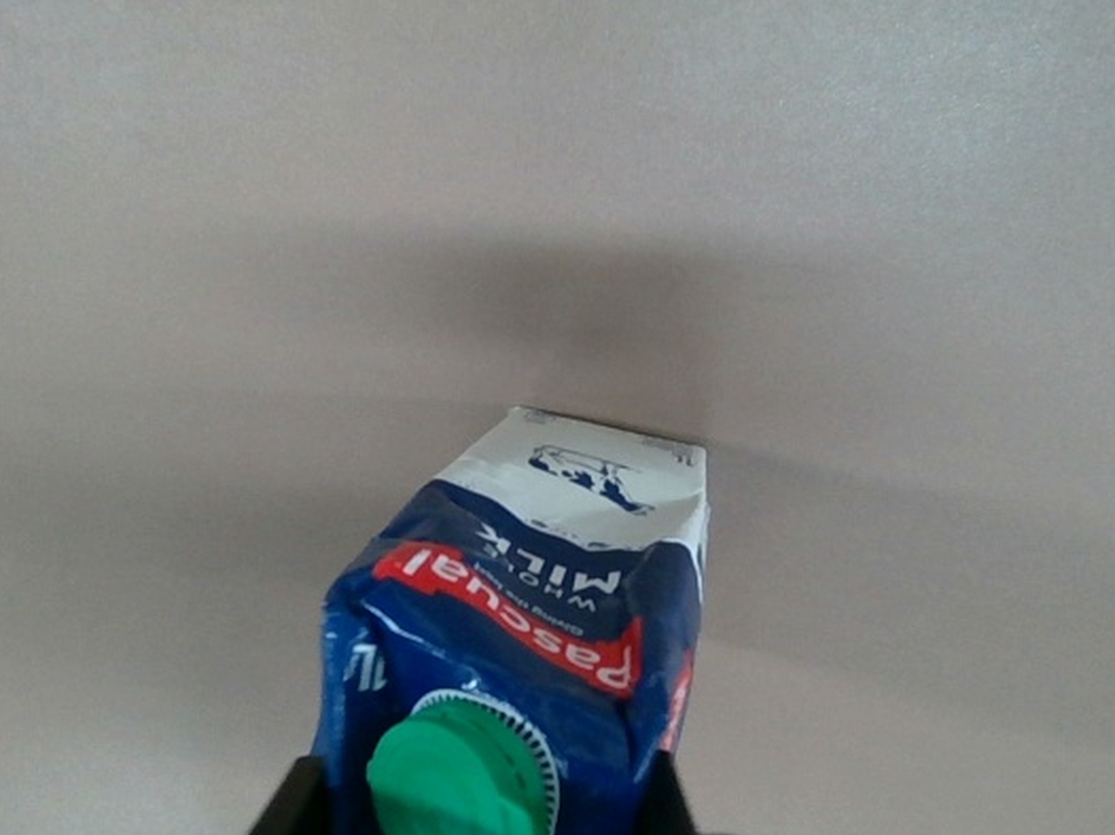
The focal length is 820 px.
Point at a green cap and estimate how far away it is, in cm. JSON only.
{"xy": [458, 793], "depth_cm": 13.6}
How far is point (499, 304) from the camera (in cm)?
29.6
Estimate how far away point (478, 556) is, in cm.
17.1
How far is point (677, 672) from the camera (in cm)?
16.5
